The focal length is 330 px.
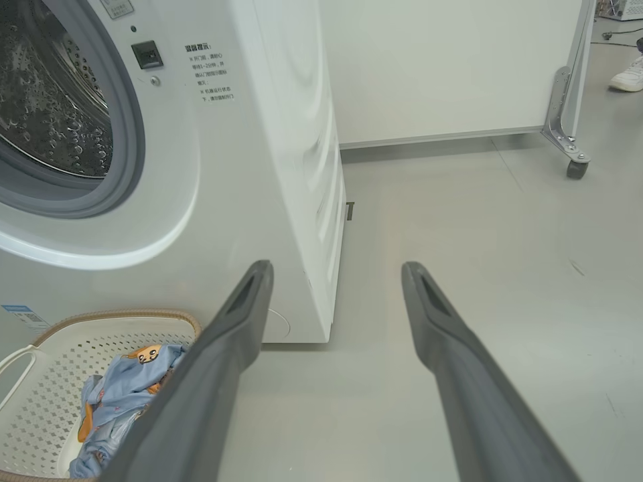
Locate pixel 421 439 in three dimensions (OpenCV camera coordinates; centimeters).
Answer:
(13.0, 25.9, 42.8)

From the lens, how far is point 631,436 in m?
0.39

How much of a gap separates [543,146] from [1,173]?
1200 mm

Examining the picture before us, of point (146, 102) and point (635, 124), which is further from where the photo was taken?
point (635, 124)

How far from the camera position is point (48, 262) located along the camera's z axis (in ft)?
1.48

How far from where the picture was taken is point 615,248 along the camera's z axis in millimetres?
612

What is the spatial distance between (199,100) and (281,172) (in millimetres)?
98

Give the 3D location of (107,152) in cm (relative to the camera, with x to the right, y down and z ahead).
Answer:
(-41.0, -17.0, 62.4)

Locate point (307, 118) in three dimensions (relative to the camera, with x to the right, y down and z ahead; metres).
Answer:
(-0.020, -0.167, 0.448)

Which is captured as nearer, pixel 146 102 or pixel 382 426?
pixel 146 102

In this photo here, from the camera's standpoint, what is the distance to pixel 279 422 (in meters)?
0.47

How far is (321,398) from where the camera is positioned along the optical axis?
490 millimetres

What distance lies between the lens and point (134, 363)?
0.47 m

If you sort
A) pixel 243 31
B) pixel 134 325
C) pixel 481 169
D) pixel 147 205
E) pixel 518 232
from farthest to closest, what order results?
1. pixel 481 169
2. pixel 518 232
3. pixel 134 325
4. pixel 147 205
5. pixel 243 31

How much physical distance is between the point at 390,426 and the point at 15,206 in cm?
56.8

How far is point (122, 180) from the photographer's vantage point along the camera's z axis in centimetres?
36.4

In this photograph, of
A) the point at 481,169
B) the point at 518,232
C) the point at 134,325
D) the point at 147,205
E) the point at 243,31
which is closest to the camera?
the point at 243,31

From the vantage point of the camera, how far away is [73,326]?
49.5cm

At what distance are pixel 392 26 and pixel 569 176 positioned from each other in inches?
22.35

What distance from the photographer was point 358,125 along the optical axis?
89.9 cm

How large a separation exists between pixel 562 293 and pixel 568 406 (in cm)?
20.5

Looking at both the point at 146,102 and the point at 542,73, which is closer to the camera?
the point at 146,102

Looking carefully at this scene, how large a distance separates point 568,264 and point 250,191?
603 mm
